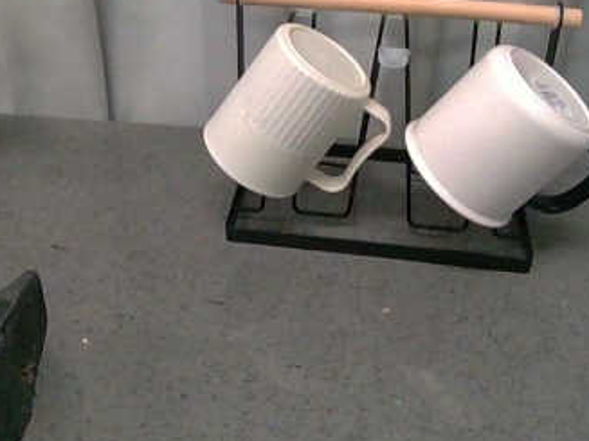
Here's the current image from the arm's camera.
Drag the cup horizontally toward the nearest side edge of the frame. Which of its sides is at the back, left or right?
left

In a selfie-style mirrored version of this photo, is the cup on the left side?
yes

